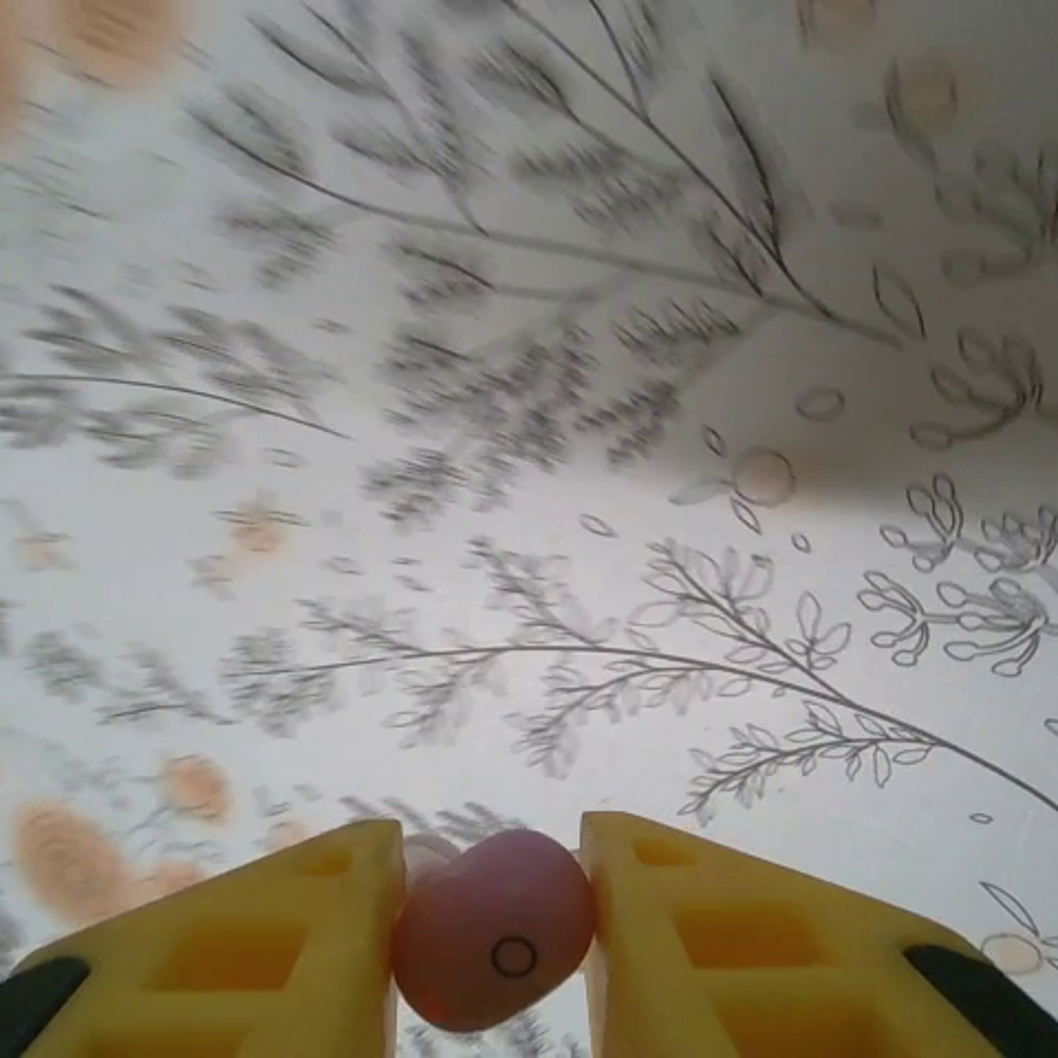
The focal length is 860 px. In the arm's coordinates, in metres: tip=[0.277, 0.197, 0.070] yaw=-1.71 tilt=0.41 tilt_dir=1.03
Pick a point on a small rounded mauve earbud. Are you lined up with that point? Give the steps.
Small rounded mauve earbud: pixel (497, 924)
Going straight down, the gripper lands at: (491, 856)
Gap right in the image: about 0.006 m
Gap up in the image: about 0.004 m
Image right, in the arm's axes = (cos(yaw), sin(yaw)) = (cos(-1.71), sin(-1.71)) = (-0.139, -0.990)
Image up, in the arm's axes = (-sin(yaw), cos(yaw)) = (0.990, -0.139)
Move = gap right * image right + gap up * image up = 0.006 * (-0.139, -0.990) + 0.004 * (0.990, -0.139) = (0.003, -0.006) m
Goal = tip + move = (0.277, 0.197) + (0.003, -0.006) = (0.280, 0.191) m
Distance to move = sqrt(0.003^2 + (-0.006)^2) = 0.007 m
Lined up (within 0.02 m)? 0.007 < 0.02, so yes
